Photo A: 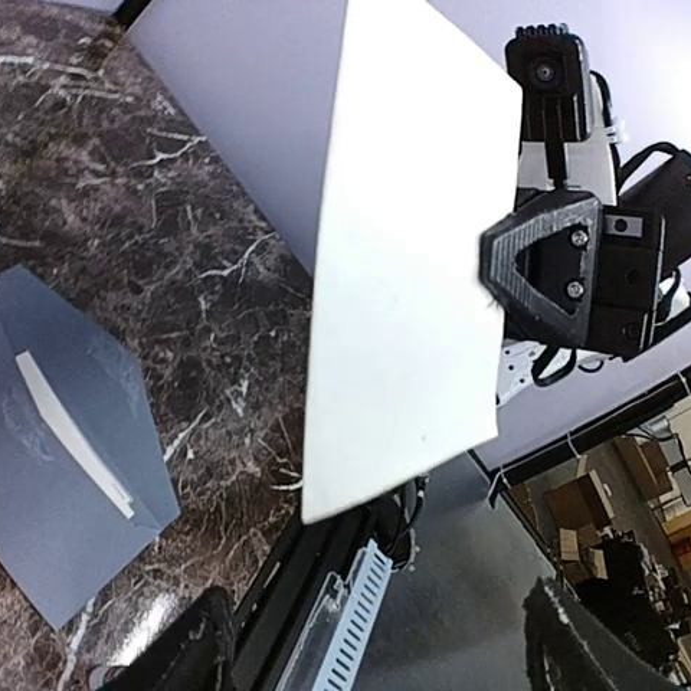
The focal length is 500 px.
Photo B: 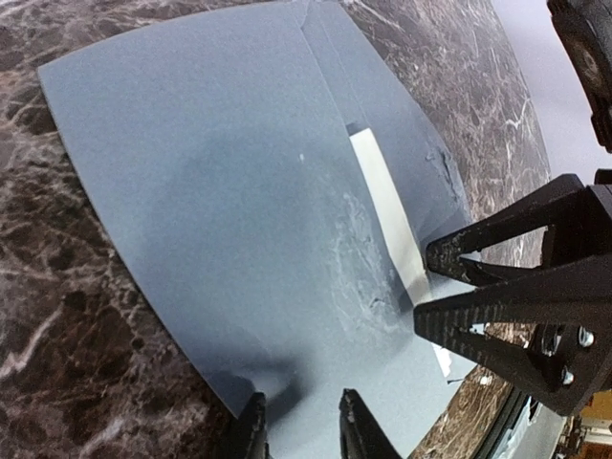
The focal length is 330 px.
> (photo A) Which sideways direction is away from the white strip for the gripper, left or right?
right
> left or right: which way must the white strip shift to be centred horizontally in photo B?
left
